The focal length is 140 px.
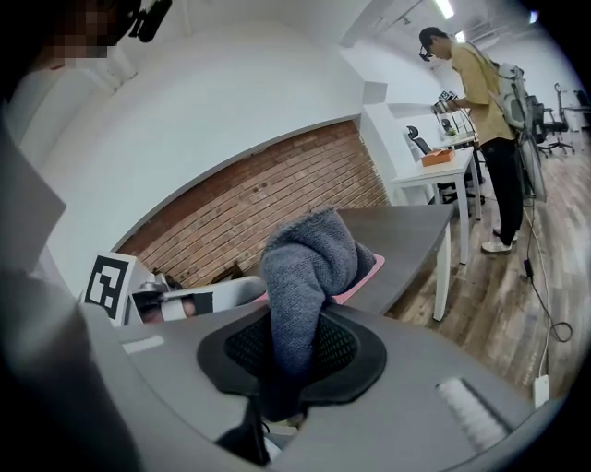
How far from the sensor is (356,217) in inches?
30.17

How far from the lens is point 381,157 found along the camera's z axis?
1069 millimetres

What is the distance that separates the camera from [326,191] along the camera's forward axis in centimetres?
105.3

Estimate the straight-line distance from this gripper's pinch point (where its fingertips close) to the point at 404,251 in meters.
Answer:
0.399

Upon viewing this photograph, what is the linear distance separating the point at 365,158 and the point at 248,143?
1030mm

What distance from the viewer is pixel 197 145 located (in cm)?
64.2

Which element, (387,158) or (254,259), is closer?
(254,259)

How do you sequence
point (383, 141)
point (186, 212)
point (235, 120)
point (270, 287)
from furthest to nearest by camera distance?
point (383, 141)
point (186, 212)
point (235, 120)
point (270, 287)

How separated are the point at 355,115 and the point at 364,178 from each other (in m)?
0.573

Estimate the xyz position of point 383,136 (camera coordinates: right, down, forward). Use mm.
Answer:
(772, -843, 970)

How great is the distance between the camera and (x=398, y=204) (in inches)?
46.61

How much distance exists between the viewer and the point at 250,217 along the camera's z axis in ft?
2.986

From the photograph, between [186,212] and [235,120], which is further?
[186,212]

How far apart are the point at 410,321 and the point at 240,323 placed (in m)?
1.131

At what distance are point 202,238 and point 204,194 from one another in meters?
0.287

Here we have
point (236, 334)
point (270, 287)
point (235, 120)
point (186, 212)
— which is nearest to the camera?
point (236, 334)

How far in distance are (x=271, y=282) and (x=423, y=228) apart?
0.521m

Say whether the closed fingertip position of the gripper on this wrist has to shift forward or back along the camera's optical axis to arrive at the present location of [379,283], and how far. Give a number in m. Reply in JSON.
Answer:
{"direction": "forward", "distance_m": 0.199}

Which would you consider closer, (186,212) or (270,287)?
(270,287)

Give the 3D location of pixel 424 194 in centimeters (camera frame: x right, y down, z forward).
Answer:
(132.4, -39.6, 111.7)

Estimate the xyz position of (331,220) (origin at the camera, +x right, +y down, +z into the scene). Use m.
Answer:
(0.024, -0.008, 0.093)

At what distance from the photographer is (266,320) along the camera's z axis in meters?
0.080

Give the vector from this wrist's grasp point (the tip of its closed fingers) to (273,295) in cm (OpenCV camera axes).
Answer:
(-0.7, -1.4, -2.5)

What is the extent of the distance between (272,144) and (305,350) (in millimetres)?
1049

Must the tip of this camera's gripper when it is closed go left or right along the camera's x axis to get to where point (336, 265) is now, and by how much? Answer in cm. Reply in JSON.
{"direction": "right", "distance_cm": 3.3}

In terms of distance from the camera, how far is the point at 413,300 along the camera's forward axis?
780 mm

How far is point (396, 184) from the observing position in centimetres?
99.0
